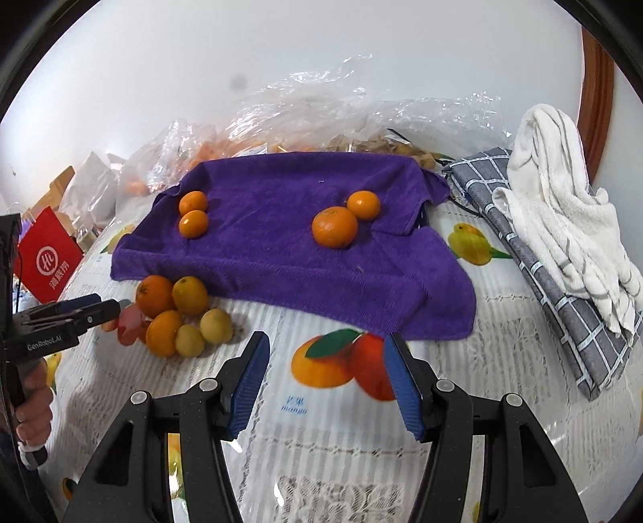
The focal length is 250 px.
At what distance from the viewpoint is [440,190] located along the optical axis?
27.3cm

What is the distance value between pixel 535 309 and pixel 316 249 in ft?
0.71

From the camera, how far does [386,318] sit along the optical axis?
16.3 centimetres

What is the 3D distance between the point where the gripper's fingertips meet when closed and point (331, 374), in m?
0.04

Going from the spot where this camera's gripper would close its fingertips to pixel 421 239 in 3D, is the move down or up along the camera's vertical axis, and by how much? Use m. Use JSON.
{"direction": "up", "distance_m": 0.064}

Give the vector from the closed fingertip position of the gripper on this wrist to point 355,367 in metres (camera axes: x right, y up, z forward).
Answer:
(0.019, -0.027, 0.030)

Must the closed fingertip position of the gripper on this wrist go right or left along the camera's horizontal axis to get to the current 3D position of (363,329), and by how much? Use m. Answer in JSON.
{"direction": "right", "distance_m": 0.026}

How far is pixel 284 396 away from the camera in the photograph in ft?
0.49

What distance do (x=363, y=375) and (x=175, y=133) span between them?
0.47 meters

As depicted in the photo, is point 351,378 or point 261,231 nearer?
point 351,378

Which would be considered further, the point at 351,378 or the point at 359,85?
the point at 359,85

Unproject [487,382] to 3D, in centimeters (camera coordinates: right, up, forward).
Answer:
(11.5, -7.8, 13.6)

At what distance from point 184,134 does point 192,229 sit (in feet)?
0.79

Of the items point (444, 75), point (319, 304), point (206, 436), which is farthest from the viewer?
point (444, 75)

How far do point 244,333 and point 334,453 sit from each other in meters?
0.11

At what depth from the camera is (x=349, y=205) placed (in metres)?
0.24

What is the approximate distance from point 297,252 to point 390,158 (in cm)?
17.4

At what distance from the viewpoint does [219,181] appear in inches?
13.34

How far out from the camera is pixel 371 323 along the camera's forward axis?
0.560ft

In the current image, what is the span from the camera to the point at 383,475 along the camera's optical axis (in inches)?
4.29

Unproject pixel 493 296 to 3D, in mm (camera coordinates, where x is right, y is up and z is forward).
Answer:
(147, -20, 181)

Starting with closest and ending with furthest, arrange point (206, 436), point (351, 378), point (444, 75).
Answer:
point (206, 436) < point (351, 378) < point (444, 75)

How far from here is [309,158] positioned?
1.003 feet

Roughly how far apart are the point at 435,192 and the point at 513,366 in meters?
0.22

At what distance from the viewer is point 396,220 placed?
232mm

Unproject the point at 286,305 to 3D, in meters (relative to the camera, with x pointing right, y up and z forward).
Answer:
(-0.031, -0.026, 0.193)

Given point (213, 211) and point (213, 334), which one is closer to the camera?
point (213, 334)
